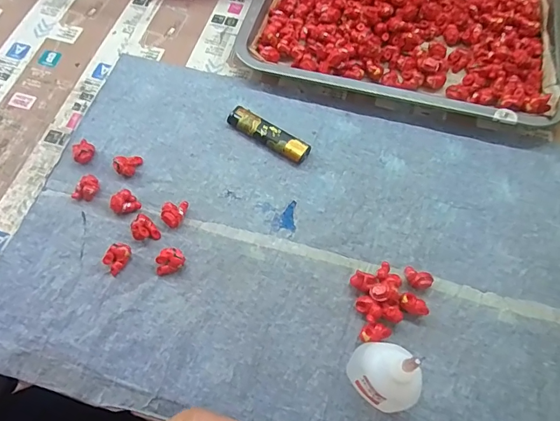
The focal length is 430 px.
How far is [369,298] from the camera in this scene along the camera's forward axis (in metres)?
0.315

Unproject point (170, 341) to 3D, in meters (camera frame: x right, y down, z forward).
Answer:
(-0.080, 0.095, 0.311)

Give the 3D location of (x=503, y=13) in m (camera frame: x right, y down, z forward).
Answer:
(0.229, -0.202, 0.438)

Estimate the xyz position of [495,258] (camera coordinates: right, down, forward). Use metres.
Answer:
(0.171, 0.038, 0.342)

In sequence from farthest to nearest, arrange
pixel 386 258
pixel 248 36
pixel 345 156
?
pixel 248 36 > pixel 345 156 > pixel 386 258

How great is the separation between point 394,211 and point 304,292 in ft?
0.340

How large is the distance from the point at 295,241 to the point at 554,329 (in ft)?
0.659

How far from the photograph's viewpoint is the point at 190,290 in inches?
12.91

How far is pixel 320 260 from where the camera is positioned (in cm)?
34.0

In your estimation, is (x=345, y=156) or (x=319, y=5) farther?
(x=319, y=5)

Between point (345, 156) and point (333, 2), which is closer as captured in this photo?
point (345, 156)

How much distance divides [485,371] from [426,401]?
0.161 ft

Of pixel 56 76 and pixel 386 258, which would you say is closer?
pixel 386 258

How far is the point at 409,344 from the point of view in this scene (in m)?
0.311

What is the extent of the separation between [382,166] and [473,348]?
162 mm

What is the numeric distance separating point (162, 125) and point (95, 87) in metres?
0.084

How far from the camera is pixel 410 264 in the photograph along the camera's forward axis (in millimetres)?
338

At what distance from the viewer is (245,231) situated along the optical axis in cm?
34.9

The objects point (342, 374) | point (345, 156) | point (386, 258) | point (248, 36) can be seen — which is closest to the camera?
point (342, 374)

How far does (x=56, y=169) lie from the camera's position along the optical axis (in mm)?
371

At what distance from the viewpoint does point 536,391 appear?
29.9 cm

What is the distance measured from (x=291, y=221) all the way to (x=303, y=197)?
0.025 metres

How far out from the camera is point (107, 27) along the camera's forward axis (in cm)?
44.9
